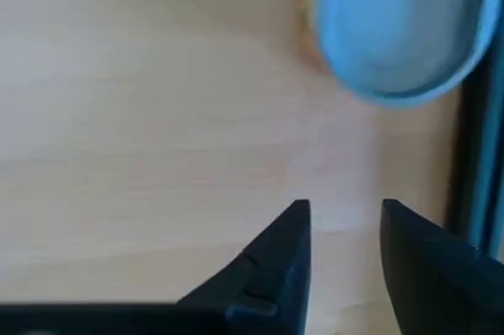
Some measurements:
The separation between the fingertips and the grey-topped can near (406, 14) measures 8 centimeters.
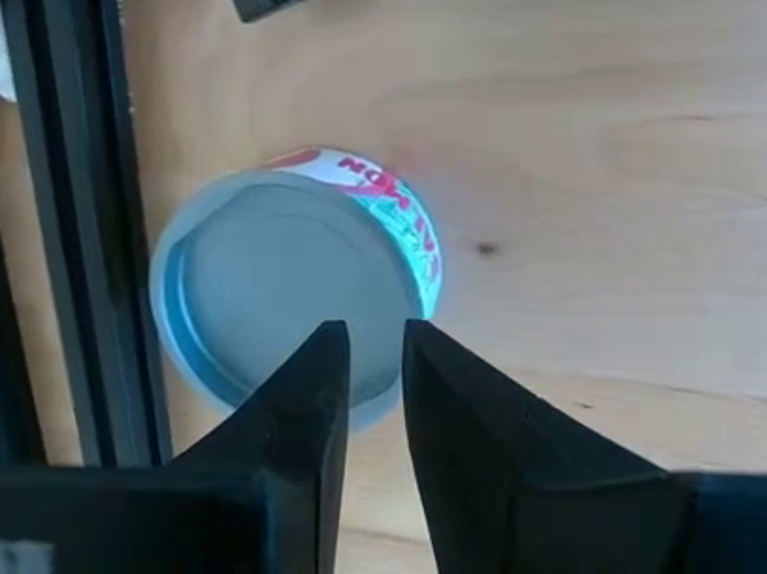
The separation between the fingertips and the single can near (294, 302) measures 3 centimeters.
